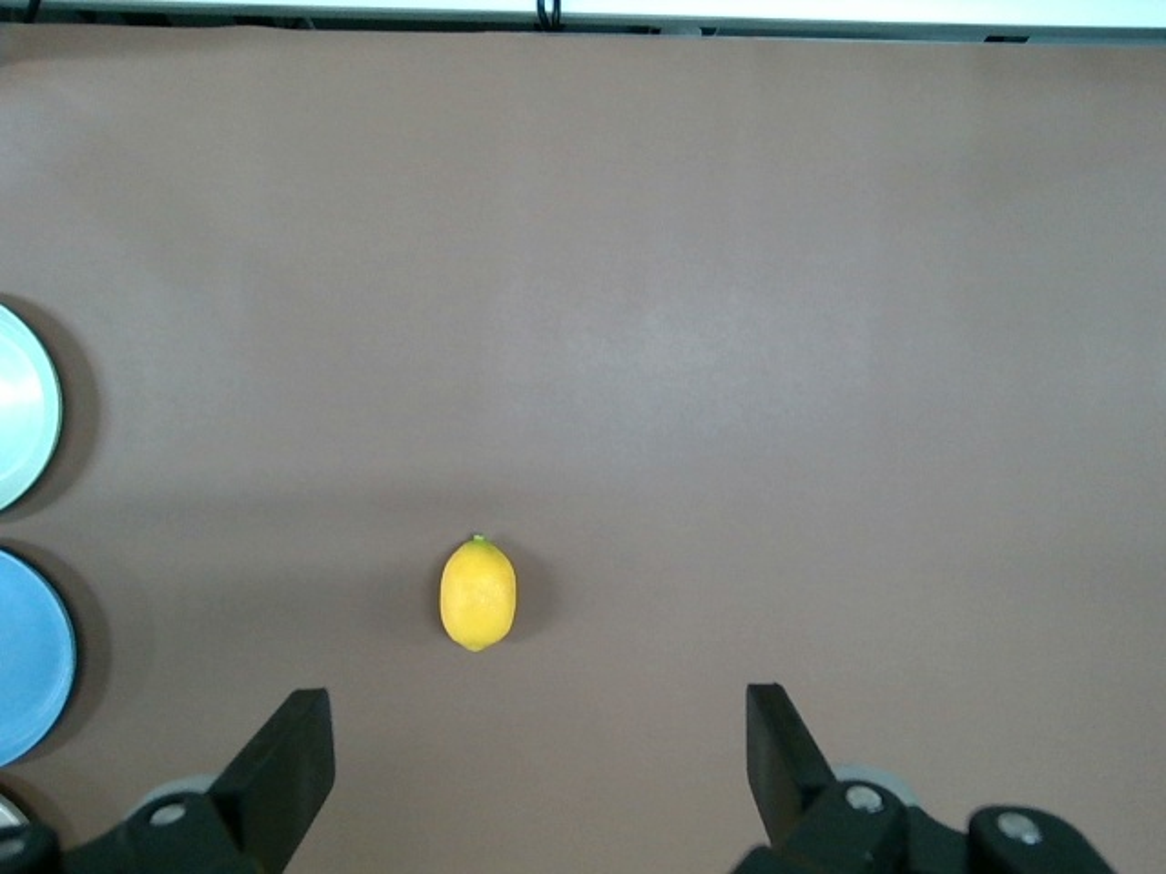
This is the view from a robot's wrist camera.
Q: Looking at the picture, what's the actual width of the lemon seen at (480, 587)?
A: roughly 5.8 cm
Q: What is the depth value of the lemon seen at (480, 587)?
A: roughly 54.6 cm
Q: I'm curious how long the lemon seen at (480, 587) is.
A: roughly 9.1 cm
